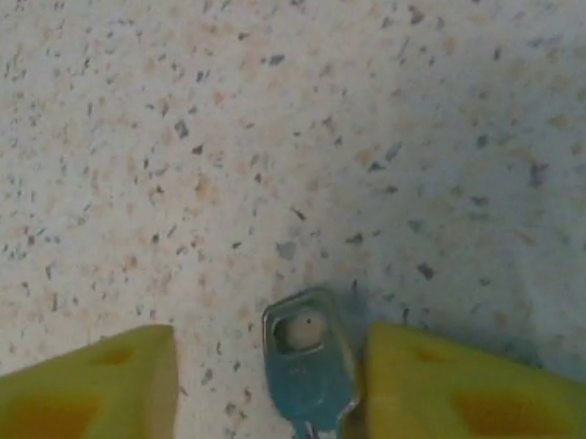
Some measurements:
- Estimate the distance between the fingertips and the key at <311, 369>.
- Estimated at 1.1 cm.
